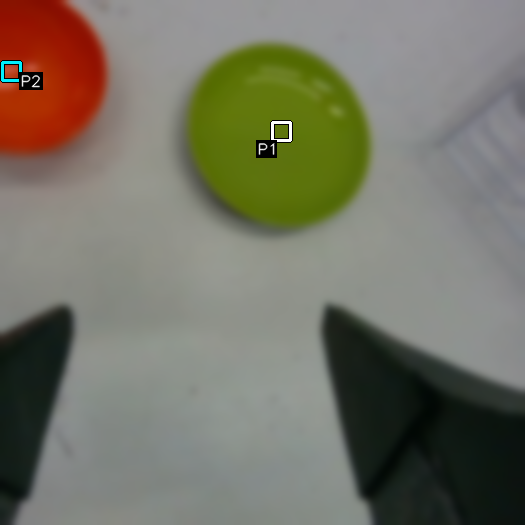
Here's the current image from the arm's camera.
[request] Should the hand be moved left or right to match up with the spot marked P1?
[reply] Pretty sure it's right.
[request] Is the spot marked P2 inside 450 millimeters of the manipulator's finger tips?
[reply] Yes
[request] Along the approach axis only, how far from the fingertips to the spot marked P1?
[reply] Around 229 millimeters forward.
